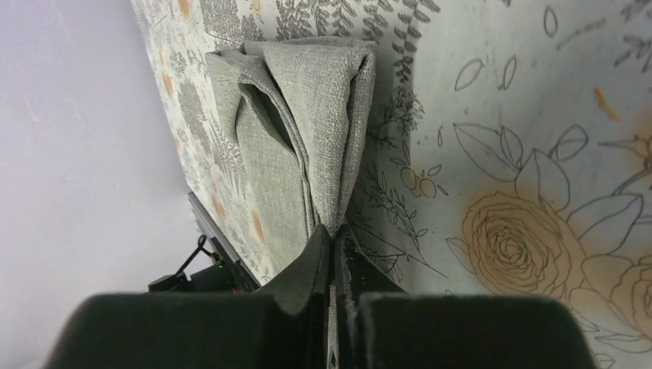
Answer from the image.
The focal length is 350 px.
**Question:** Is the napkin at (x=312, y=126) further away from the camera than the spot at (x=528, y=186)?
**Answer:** yes

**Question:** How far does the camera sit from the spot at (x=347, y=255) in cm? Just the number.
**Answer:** 10.2

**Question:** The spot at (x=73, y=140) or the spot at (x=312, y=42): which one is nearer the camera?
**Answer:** spot at (x=312, y=42)

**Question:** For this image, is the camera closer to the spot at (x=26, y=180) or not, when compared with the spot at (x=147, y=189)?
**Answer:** yes

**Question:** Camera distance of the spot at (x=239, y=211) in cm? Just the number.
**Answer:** 42.9

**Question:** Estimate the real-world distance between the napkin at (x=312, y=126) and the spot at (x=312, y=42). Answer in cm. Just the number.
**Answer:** 5.3

